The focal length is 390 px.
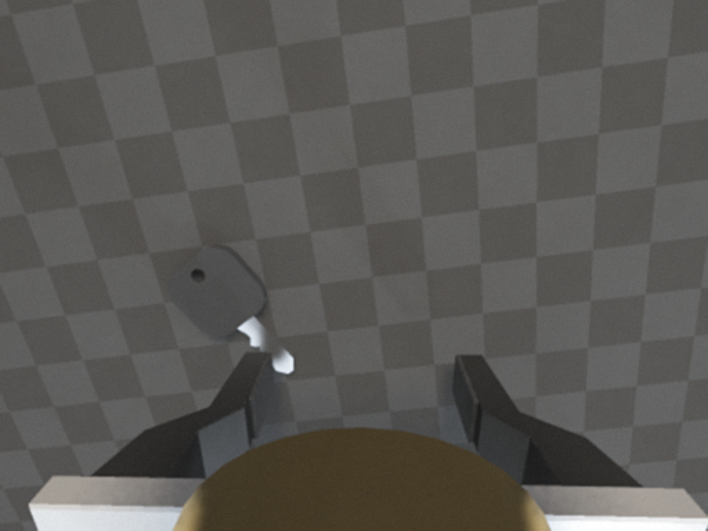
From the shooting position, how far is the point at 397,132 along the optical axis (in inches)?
3.91

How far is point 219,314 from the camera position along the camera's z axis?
11.2 centimetres

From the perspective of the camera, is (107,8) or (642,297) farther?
(642,297)

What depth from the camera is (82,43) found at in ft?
0.309

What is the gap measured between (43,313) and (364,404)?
10.0 centimetres

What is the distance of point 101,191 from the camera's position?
105 millimetres

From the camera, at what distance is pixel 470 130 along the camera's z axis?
0.325ft

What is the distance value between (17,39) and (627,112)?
0.149 metres

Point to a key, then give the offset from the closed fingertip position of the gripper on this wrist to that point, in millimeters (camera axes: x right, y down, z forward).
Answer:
[227,300], offset (-38, -20, 1)

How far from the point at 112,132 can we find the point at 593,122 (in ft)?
0.398

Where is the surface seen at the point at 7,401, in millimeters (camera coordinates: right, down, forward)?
(-111, 44, 126)

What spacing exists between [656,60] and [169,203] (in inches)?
4.98

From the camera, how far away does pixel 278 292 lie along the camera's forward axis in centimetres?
11.3

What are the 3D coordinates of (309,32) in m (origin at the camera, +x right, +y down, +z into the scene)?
(-0.011, -0.055, 0.093)

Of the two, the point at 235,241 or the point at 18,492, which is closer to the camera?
the point at 235,241

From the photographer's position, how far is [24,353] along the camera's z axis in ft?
0.396

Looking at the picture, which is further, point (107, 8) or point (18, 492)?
point (18, 492)

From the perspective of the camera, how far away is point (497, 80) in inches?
3.76
